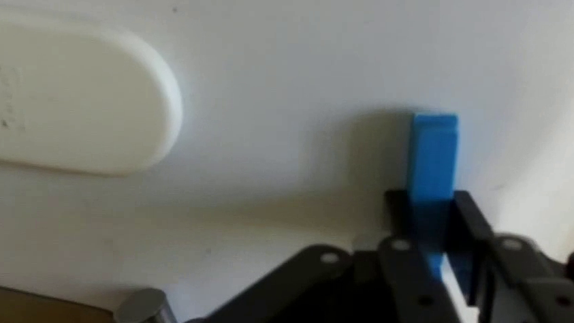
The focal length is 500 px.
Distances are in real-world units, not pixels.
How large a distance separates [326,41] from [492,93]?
0.054 metres

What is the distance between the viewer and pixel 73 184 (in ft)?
0.573

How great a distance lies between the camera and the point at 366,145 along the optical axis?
160 millimetres

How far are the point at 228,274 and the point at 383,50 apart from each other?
99mm

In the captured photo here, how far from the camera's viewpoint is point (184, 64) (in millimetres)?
153

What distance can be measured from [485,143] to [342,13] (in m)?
0.062

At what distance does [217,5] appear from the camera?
0.475 ft

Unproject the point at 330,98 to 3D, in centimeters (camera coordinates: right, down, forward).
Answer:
(1.4, -1.9, 15.4)

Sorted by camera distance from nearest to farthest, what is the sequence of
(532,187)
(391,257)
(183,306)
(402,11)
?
(391,257) < (402,11) < (532,187) < (183,306)

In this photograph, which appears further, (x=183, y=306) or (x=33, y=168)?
(x=183, y=306)

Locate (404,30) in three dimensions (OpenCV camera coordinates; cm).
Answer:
(3.4, -3.8, 14.3)

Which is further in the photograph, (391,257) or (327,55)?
(327,55)

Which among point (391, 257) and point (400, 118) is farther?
point (400, 118)

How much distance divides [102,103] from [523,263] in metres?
0.123

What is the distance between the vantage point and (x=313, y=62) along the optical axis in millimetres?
150

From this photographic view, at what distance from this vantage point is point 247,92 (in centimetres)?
15.5

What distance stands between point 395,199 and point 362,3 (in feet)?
0.197

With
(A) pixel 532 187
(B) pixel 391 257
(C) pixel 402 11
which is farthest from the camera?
(A) pixel 532 187

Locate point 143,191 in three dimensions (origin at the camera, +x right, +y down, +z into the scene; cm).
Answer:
(-4.8, 1.0, 17.4)

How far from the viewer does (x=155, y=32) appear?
0.149 metres

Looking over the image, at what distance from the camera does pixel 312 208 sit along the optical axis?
173 mm

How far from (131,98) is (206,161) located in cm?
3.1

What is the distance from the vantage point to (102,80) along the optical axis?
0.490ft
